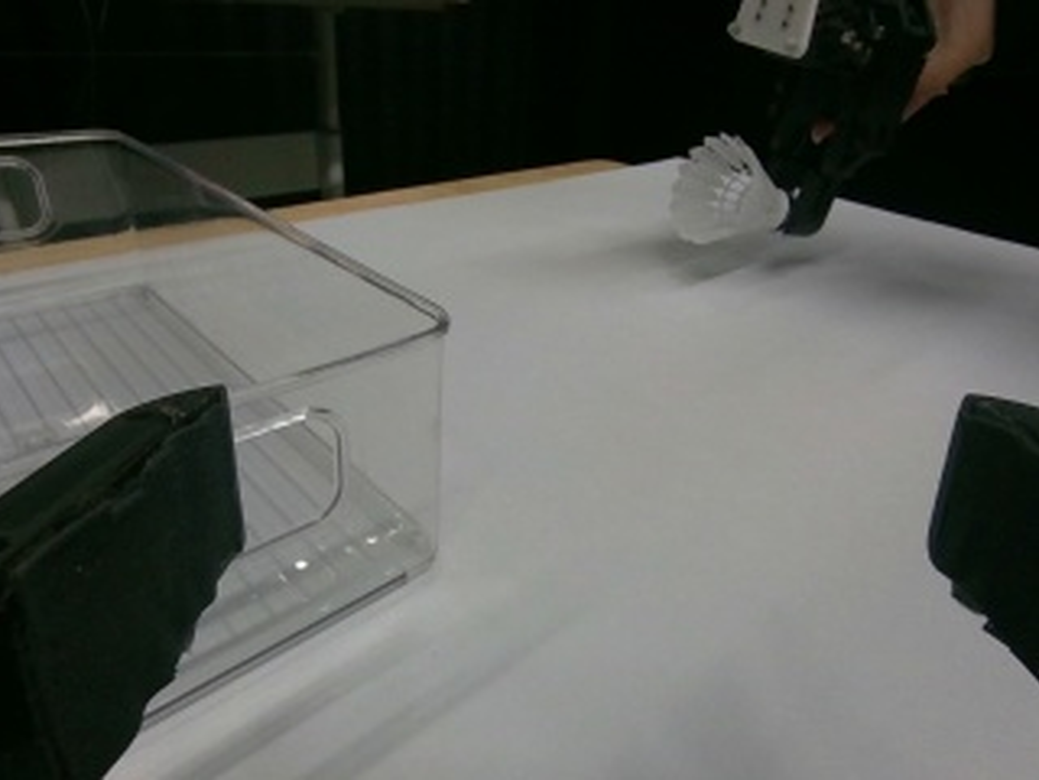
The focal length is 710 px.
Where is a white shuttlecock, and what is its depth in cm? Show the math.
Pixel: (728, 196)
Edge pixels: (675, 195), (770, 178)
Size in the image = √((770 − 675)² + (195 − 178)²) = 97 px
True size ≈ 5.6 cm
Depth = focal length × true size / size in the image = 710 × 5.6 / 97 = 41.0 cm
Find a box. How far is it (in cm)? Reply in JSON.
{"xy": [76, 287], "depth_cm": 35.2}
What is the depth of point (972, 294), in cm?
44.4
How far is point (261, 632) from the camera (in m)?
0.176
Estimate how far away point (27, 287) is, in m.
0.344
